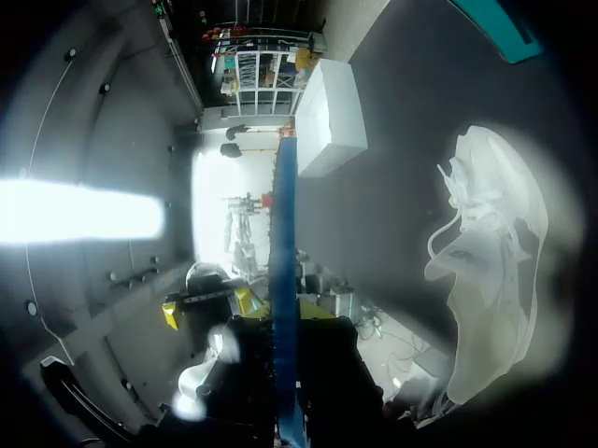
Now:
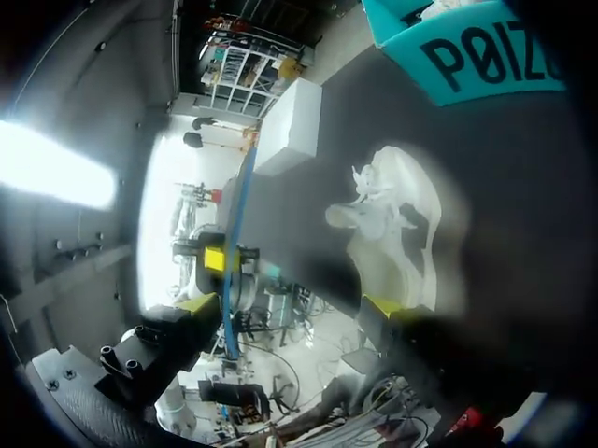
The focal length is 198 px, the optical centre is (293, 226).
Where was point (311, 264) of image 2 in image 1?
[384, 281]
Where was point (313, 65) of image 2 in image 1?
[327, 50]
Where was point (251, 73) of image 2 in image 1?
[269, 72]
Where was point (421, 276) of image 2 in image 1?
[527, 322]
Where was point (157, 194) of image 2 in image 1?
[206, 209]
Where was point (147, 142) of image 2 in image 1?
[184, 162]
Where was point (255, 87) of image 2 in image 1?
[278, 85]
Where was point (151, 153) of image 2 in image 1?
[192, 171]
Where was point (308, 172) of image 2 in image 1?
[363, 168]
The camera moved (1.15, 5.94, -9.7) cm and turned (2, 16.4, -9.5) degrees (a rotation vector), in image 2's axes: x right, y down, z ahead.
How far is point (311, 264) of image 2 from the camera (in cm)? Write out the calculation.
Same point in image 1: (384, 281)
Lens distortion: too large to triangulate
Depth ≈ 53.5 cm
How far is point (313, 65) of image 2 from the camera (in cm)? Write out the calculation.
Same point in image 1: (327, 50)
Lens distortion: too large to triangulate
Depth ≈ 234.6 cm
